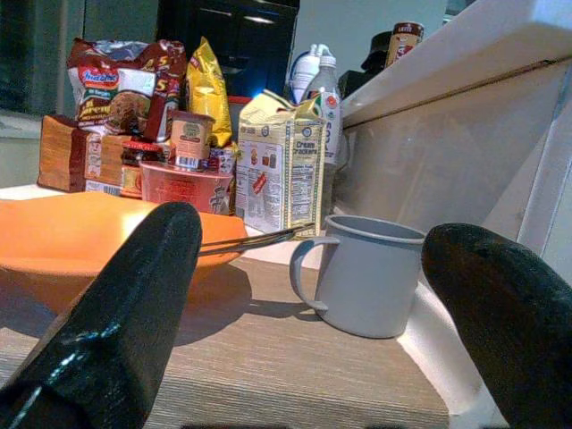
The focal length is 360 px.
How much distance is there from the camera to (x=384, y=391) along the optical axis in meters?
0.212

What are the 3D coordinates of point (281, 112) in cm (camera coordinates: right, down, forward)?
(-1.0, -15.6, 57.5)

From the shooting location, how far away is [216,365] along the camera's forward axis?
212 millimetres

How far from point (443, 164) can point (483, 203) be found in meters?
0.071

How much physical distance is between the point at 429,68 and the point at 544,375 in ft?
0.881

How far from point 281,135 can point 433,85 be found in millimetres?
242

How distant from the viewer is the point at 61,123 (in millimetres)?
600

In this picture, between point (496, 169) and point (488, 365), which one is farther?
point (496, 169)

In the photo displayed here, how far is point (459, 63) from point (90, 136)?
1.857 feet

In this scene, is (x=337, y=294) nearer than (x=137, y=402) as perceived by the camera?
No

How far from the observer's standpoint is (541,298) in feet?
0.215

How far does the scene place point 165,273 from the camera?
7.2 centimetres

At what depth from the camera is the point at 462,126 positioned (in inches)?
11.28

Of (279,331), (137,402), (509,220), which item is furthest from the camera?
(279,331)

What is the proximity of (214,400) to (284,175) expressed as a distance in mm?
359

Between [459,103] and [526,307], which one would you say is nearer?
[526,307]

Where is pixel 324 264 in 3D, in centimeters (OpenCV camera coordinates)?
(2.9, 4.3, 28.5)

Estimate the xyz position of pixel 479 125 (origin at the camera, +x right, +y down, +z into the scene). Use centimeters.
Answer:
(14.0, -6.2, 26.3)

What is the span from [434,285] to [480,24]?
191 mm

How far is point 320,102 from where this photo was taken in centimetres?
59.2

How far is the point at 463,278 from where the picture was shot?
8.5cm

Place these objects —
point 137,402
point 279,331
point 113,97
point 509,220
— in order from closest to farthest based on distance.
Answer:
point 137,402 < point 509,220 < point 279,331 < point 113,97

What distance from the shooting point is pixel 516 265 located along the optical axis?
7.3 cm
